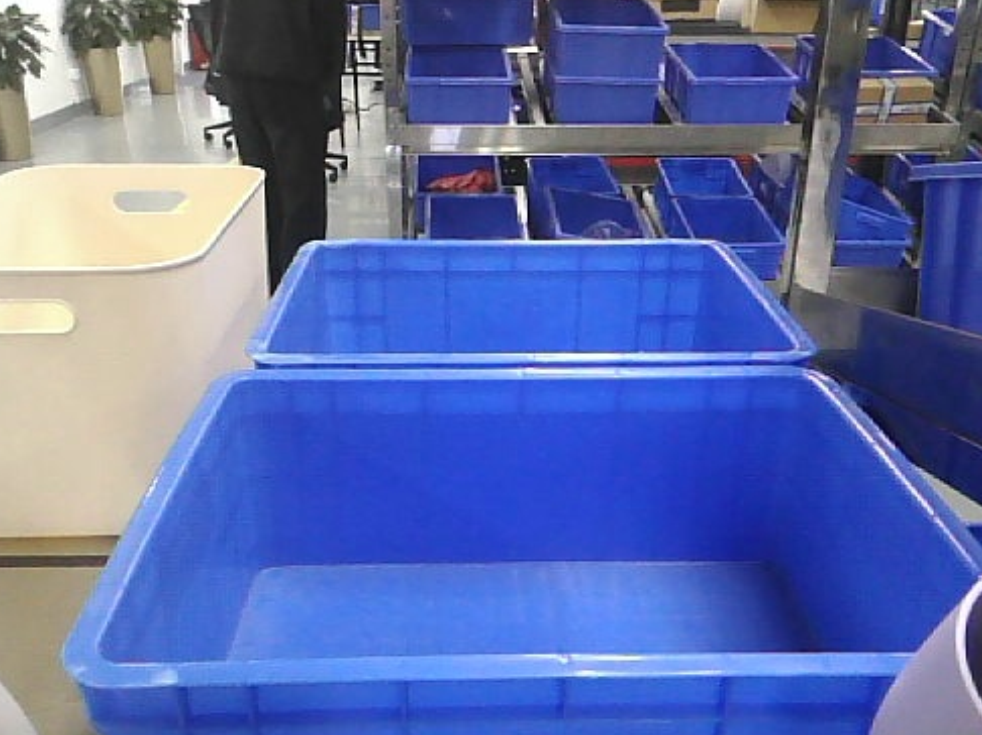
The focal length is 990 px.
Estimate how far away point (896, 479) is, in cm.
57.2
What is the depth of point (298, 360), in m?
0.726
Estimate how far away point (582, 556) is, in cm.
75.3
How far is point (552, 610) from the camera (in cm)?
71.4
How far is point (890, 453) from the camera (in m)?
0.595
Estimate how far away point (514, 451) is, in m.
0.716
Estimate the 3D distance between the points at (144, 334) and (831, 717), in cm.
53.4
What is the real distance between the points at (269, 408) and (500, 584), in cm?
21.3
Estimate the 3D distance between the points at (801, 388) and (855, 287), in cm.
41.6
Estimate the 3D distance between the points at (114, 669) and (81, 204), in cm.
76.8
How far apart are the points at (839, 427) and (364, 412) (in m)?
0.320
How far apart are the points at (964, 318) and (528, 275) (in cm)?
41.7
